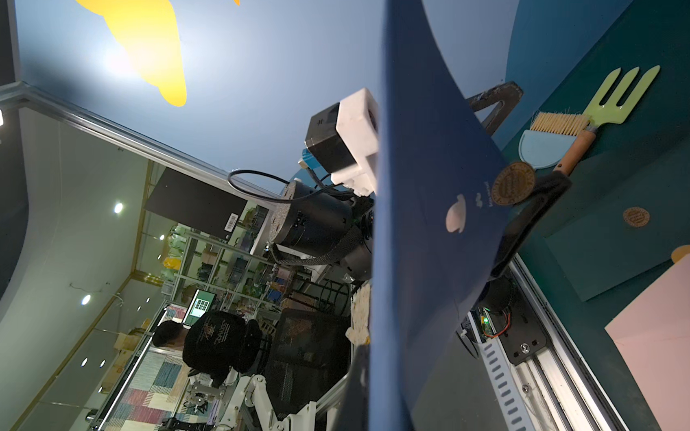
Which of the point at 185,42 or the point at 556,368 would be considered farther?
the point at 185,42

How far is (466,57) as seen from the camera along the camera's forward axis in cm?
54.2

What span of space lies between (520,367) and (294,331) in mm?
1453

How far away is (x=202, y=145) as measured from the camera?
665mm

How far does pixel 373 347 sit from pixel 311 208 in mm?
182

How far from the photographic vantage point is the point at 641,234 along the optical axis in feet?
1.065

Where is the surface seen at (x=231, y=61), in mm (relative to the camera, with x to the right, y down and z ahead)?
(-226, -289, 557)

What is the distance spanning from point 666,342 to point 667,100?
301mm

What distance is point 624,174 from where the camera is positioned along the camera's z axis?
36.2cm

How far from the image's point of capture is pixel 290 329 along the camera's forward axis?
1.675 m

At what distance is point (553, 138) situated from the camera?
482 mm

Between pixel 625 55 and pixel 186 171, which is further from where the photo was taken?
pixel 186 171

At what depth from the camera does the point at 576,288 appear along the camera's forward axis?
370 mm

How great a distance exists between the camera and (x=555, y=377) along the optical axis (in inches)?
14.21

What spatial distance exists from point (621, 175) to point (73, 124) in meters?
1.020

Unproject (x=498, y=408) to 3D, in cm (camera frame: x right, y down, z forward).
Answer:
(23.7, 27.5, 41.4)

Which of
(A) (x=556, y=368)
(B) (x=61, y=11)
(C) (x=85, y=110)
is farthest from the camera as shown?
(C) (x=85, y=110)
